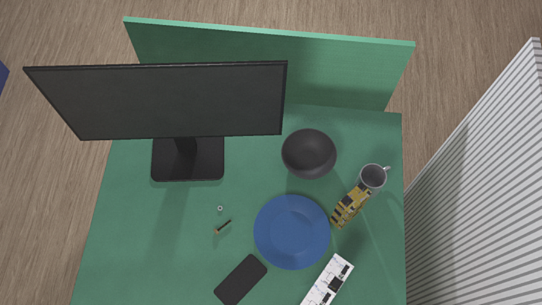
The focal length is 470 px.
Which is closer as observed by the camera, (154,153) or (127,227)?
(127,227)

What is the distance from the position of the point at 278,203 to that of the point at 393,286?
392 millimetres

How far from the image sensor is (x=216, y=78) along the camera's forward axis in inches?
41.08

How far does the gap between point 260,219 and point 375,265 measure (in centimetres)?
34.8

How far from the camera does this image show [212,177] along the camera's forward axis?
1.390m

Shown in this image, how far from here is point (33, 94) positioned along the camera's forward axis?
7.818 ft

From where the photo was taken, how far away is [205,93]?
3.607ft

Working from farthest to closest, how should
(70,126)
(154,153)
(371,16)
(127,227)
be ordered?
(371,16), (154,153), (127,227), (70,126)

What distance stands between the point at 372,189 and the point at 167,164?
1.992 feet

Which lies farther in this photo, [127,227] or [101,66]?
[127,227]

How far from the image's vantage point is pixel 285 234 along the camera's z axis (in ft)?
4.358

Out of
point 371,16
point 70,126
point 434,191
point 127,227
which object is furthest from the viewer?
point 371,16

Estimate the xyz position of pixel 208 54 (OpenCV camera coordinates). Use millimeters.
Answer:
(-212, -334, 1589)

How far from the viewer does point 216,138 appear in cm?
144.3

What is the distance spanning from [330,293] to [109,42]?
6.464ft

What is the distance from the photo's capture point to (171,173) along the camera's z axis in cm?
139.3

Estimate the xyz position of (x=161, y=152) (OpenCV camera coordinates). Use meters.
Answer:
(-0.335, 0.001, 1.420)

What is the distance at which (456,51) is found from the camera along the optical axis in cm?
254.2

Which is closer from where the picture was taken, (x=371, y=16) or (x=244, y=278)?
(x=244, y=278)

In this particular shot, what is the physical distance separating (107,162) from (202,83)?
52.5 cm

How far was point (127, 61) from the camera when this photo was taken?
2478 mm

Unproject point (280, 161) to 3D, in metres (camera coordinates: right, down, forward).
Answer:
(0.029, 0.029, 1.426)

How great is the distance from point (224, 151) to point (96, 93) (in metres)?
0.463
